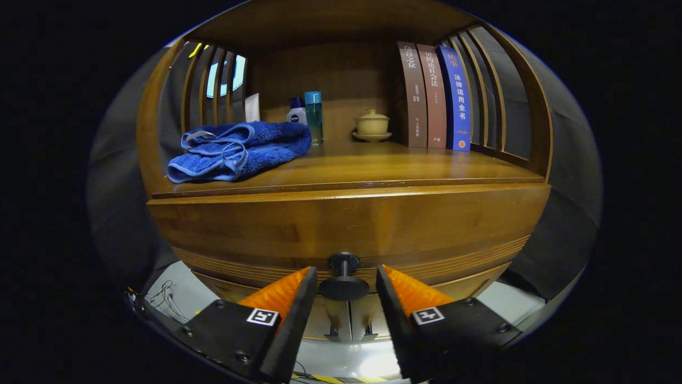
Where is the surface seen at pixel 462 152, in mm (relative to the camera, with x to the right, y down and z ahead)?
(207, -80, 249)

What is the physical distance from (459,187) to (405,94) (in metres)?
0.245

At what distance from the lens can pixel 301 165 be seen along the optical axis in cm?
19.0

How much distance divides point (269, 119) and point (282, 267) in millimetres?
440

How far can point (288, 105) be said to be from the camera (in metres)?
0.410

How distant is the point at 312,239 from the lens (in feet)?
0.430

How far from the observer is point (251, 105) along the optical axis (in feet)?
1.119

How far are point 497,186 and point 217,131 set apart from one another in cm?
37.1

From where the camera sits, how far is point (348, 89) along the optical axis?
38.8 centimetres

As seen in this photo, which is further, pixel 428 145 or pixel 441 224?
pixel 428 145

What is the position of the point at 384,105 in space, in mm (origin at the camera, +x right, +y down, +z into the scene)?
(111, -257, 402)

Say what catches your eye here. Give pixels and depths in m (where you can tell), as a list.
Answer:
- folded blue towel [239, 150]
- wooden countertop [375, 164]: 0.179 m
- lidded cup [372, 124]: 0.339 m

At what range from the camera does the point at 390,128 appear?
1.349ft

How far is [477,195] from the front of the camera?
113mm

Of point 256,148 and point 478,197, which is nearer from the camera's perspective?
point 478,197

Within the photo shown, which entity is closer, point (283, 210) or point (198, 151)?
point (283, 210)

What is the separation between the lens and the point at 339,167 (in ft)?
0.561

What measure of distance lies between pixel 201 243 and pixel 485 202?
0.925 feet
